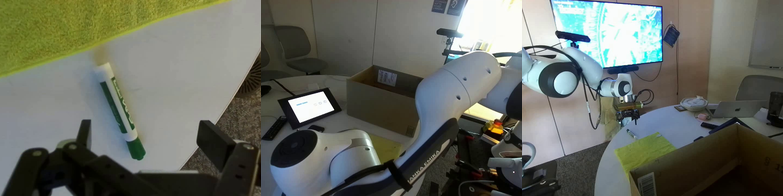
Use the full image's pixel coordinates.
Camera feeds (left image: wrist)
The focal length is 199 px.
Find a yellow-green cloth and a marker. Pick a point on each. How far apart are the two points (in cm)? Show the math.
Yellow-green cloth: pixel (41, 32), depth ≈ 21.0 cm
Marker: pixel (120, 108), depth ≈ 22.3 cm
Offset in the image plane ≈ 11.6 cm
Depth offset = 22.3 − 21.0 = 1.3 cm
Distance = √(offset in the image plane² + depth offset²) = √(11.6² + 1.3²) = 11.7 cm
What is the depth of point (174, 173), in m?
0.097
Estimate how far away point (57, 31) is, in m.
0.211
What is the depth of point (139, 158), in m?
0.238
